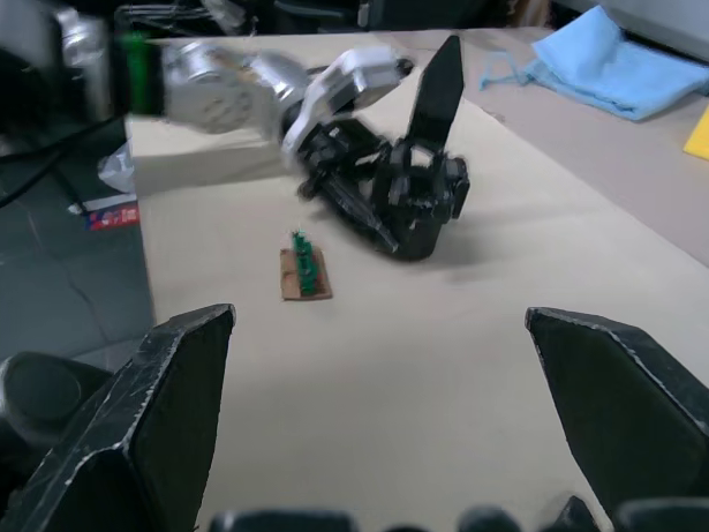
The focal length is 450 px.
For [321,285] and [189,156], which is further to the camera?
[189,156]

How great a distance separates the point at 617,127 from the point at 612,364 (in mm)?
567

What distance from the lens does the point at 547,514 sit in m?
0.186

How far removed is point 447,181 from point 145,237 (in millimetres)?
206

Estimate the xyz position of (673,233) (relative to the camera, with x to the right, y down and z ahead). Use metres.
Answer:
(0.261, -0.026, 0.364)

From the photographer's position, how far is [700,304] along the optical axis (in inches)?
11.75

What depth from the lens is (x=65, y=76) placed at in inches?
11.32

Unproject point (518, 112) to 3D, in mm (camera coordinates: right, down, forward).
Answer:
(198, -185, 543)

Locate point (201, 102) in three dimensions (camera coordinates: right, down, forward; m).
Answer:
(-0.110, -0.118, 0.326)

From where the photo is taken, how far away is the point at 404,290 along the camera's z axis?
0.942 ft

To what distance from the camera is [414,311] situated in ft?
0.899

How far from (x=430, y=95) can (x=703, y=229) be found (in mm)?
273

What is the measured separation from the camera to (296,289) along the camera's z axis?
0.276 m

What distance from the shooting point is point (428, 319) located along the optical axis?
270 mm

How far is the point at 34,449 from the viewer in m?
0.328

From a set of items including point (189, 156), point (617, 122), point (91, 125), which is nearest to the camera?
point (91, 125)

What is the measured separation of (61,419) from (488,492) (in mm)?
323

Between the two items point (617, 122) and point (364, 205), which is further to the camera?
point (617, 122)

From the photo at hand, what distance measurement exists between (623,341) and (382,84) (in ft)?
0.888

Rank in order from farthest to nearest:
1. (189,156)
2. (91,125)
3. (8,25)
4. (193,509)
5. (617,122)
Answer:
1. (617,122)
2. (189,156)
3. (91,125)
4. (8,25)
5. (193,509)

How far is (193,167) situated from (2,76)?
0.462 ft

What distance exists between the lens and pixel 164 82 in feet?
1.032

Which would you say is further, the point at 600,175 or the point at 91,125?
the point at 600,175
